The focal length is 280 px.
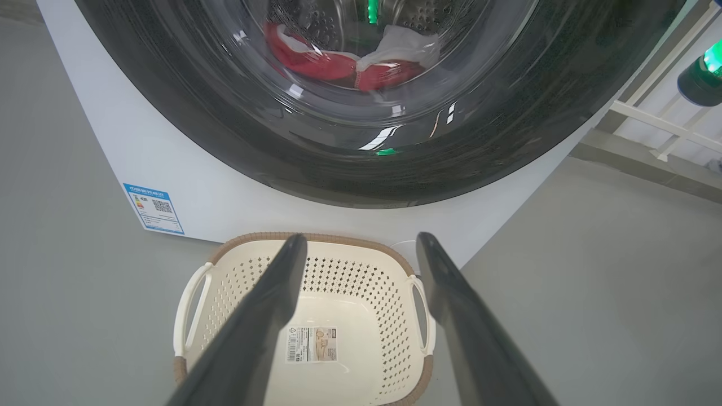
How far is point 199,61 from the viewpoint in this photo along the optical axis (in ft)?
0.865

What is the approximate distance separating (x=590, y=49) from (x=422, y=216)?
280 mm

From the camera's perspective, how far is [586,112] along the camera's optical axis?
250 millimetres

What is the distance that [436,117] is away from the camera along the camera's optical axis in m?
0.316

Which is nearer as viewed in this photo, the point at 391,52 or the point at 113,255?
the point at 391,52

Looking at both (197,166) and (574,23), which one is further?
(197,166)

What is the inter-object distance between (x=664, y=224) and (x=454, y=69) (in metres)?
1.203

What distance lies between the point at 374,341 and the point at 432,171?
31.8cm

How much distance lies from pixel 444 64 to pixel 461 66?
0.96 inches

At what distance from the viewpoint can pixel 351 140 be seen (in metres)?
0.321

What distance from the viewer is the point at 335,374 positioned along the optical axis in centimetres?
42.4

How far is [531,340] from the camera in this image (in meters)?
0.541

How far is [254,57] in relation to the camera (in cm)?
30.8

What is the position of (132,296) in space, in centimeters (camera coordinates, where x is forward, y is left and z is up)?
(44.6, 37.3, -16.2)

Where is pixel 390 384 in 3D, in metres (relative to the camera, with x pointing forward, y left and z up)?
(0.391, -0.047, -0.266)

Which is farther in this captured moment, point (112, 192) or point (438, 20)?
point (112, 192)

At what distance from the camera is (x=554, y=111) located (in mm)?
255

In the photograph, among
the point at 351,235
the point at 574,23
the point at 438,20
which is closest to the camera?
the point at 574,23

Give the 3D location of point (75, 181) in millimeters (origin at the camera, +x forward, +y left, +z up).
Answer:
(569, 606, 39)

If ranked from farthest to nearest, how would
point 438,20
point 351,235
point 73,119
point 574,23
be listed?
point 73,119 → point 351,235 → point 438,20 → point 574,23

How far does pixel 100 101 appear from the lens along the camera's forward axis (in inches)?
12.53

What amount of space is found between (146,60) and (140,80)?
2.3 centimetres

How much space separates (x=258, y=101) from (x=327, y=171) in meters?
0.108
